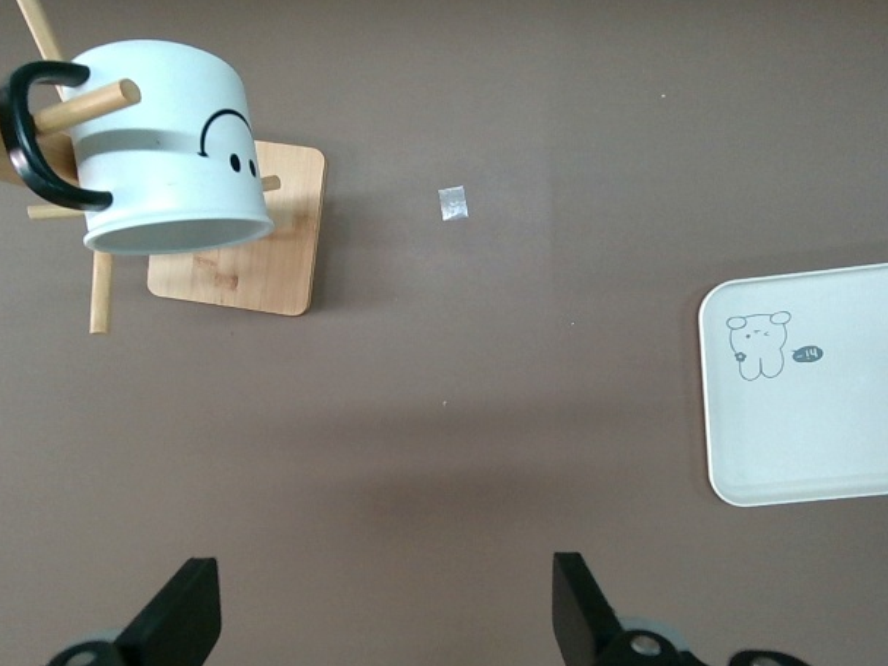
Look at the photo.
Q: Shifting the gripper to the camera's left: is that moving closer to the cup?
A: Yes
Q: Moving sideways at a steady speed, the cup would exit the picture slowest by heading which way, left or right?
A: Right
